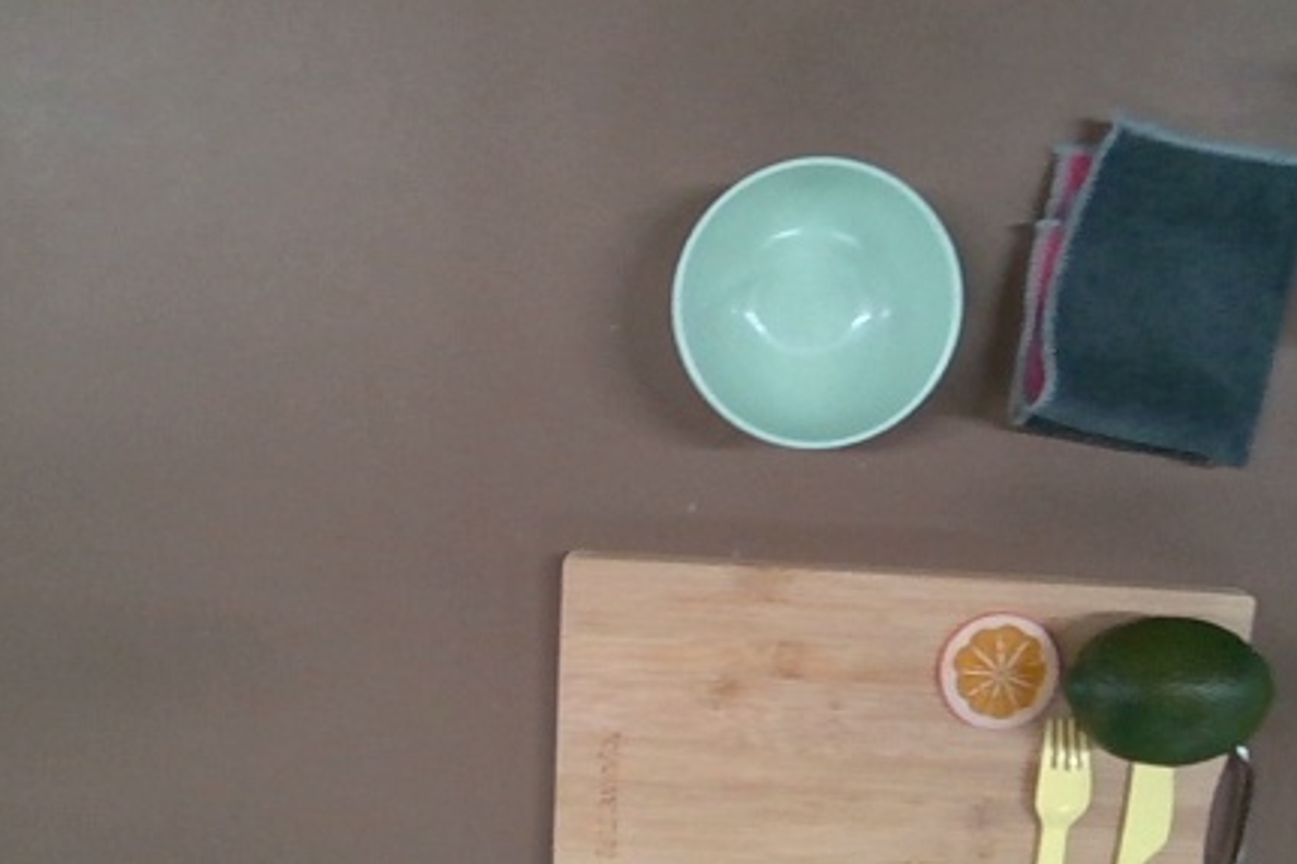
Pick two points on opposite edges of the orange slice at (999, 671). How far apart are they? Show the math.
True size ≈ 5.7 cm
Edge pixels: (999, 615), (999, 730)
Apparent size = 730 - 615 = 115 px
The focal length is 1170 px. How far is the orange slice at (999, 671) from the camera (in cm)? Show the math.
Depth = focal length * true size / apparent size = 1170 * 5.7 / 115 = 58.0 cm
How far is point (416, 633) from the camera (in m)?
0.583
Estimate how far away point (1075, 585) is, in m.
0.559
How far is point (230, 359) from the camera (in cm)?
55.7
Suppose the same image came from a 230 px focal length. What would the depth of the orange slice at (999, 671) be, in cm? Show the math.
Depth = focal length * true size / apparent size = 230 * 5.7 / 115 = 11.4 cm
